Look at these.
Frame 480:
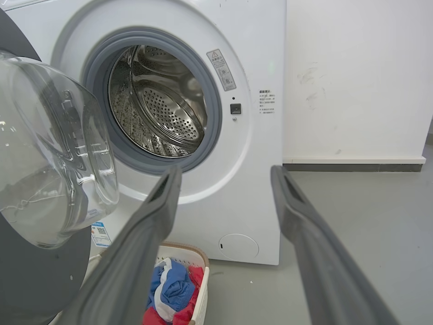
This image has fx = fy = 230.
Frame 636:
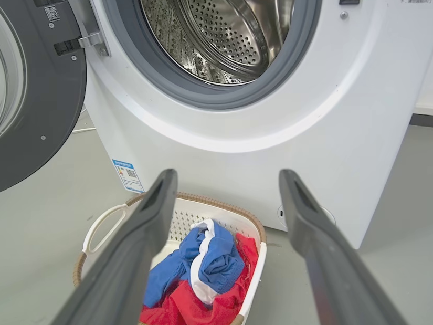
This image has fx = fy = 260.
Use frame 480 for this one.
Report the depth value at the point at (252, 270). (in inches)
That's 26.6 in.
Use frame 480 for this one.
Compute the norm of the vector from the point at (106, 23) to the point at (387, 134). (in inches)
I'd say 44.1 in.
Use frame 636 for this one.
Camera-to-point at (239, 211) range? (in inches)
Estimated at 19.1 in.
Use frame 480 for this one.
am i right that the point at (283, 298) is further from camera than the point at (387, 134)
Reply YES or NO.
NO
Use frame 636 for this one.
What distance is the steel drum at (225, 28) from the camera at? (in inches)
I'd estimate 28.8 in.
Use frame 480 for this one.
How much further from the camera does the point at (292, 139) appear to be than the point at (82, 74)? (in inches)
Roughly 21.9 in.
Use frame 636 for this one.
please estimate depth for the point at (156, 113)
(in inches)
It's about 20.7 in away.
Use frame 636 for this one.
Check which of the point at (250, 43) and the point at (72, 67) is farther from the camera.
the point at (250, 43)
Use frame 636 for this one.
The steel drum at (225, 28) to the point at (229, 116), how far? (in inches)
It's about 16.0 in.
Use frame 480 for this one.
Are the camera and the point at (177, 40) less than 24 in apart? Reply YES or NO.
YES
